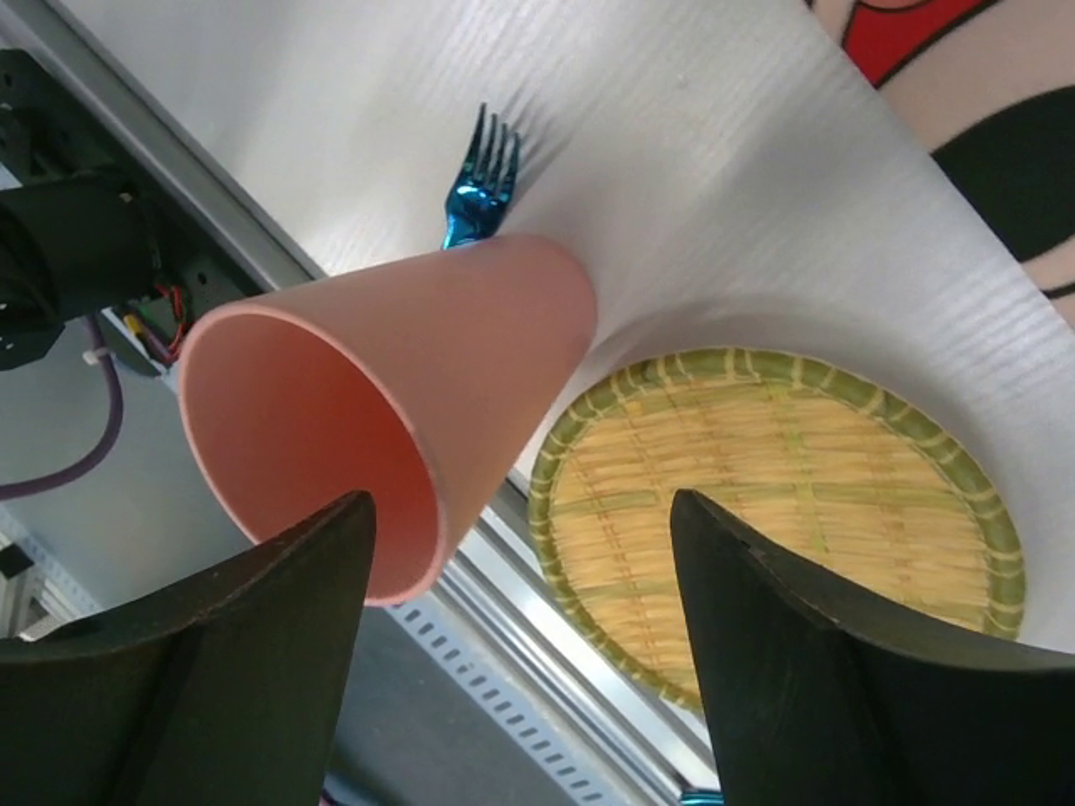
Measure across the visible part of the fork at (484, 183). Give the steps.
True span ≈ 2.2 cm
Endpoints: (459, 174), (511, 194)
Span in pixels = √((511 − 459)² + (194 − 174)²) = 56 px
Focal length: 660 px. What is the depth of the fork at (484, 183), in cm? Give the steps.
Depth = focal length × true span / span in pixels = 660 × 2.2 / 56 = 25.9 cm
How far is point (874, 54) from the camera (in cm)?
17.6
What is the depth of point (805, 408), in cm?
21.7
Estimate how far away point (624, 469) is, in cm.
26.3
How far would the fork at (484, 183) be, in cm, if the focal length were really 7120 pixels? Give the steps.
Depth = focal length × true span / span in pixels = 7120 × 2.2 / 56 = 279.7 cm
